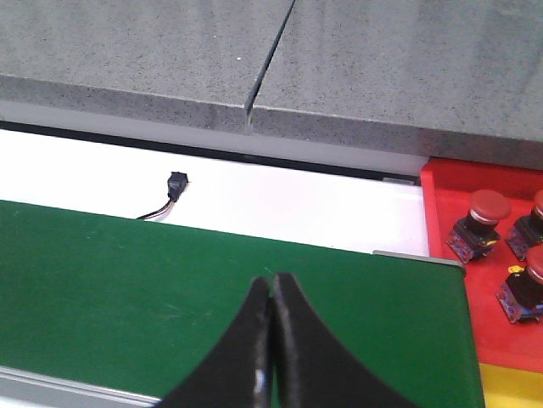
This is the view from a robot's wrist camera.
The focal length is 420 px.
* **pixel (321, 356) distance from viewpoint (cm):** 7.5
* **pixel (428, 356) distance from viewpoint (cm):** 30.8
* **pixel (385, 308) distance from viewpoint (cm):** 33.4
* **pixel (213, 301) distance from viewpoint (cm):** 33.6
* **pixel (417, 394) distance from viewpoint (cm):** 28.9
